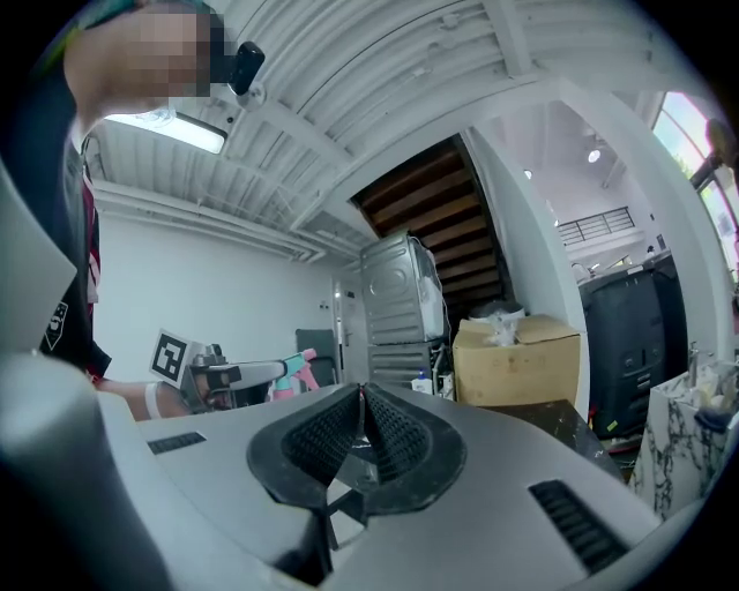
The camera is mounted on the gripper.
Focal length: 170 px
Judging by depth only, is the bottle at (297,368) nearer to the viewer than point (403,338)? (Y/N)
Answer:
Y.
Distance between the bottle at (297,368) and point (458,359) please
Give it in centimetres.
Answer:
72.8 cm.
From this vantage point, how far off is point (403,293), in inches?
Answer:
48.6 in.
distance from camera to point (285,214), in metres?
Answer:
2.116 m.
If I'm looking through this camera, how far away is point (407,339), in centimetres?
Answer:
117.6 cm.
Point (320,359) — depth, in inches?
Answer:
92.3 in.
